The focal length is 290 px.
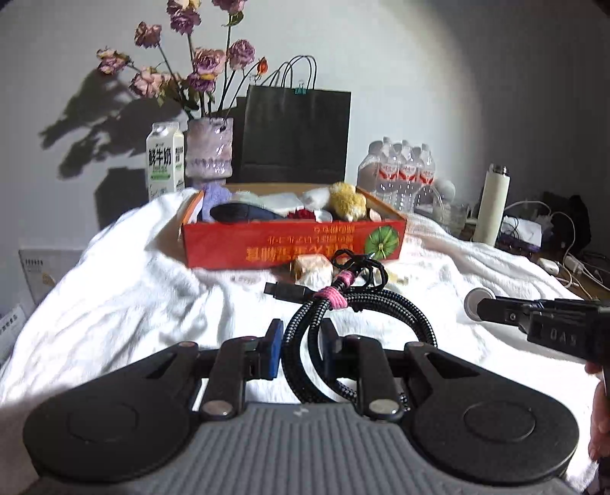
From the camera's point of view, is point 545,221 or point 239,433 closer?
point 239,433

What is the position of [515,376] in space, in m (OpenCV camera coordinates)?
(0.215, 0.123, 0.208)

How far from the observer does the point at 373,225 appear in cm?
38.5

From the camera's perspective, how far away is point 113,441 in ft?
0.130

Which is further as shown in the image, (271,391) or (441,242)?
(441,242)

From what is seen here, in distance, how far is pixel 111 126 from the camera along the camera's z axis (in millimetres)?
626

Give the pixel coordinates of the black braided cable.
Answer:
(380, 300)

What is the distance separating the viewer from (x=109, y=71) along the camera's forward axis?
1.351 ft

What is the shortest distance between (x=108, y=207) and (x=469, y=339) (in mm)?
934

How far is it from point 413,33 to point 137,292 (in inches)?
36.20

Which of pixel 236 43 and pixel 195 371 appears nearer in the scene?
pixel 195 371

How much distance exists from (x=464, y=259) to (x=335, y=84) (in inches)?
21.64

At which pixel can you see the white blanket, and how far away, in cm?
(114, 305), 27.9 cm

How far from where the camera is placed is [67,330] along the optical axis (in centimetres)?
21.5

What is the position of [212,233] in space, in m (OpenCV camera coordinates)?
(-0.114, -0.027, 0.350)

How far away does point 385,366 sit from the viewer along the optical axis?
0.078 meters

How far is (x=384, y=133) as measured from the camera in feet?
2.370

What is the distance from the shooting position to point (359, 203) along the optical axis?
1.581ft

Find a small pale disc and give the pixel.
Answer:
[475,303]

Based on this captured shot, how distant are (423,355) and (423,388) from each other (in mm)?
17

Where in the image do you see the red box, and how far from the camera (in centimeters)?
(290, 248), 37.9 centimeters
